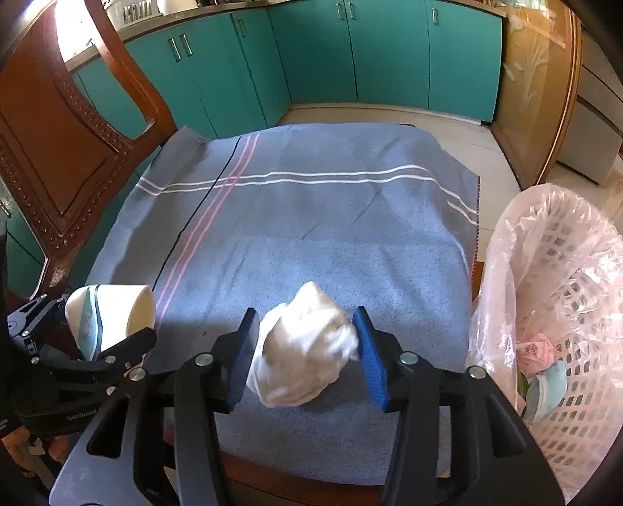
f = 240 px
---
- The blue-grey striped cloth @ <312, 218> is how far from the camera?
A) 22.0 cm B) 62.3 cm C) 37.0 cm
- A
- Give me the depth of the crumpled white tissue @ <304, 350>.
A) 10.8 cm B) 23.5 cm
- A
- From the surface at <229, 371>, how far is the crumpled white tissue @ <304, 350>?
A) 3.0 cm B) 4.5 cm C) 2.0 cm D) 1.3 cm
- B
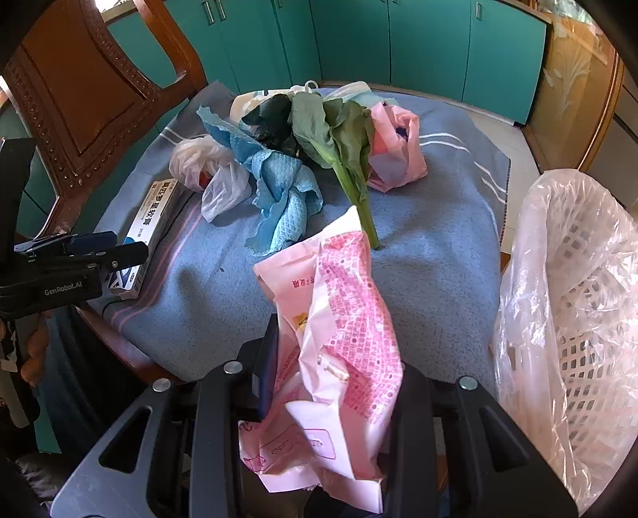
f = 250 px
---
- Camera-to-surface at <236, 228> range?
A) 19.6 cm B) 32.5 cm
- A
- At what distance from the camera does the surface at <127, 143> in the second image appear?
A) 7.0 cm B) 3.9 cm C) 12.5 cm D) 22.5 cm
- D
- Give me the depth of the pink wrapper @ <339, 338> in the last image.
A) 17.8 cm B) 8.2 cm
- B
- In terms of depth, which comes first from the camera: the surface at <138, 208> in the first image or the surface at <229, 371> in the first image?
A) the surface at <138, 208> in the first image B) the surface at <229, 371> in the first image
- B
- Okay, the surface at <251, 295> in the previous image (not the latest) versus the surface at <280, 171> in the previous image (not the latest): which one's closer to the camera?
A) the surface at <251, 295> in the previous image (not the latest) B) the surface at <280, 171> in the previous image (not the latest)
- A
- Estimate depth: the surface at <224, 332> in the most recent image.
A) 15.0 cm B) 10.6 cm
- A
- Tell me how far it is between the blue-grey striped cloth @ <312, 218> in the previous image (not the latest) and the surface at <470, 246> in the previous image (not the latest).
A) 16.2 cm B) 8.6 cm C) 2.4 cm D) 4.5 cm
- A
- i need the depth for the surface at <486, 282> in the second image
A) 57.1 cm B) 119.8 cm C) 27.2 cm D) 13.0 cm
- D
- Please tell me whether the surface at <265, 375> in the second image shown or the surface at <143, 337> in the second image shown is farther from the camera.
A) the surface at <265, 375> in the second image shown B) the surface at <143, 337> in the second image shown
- B
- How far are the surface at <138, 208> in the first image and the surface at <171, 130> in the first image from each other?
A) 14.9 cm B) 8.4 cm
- A
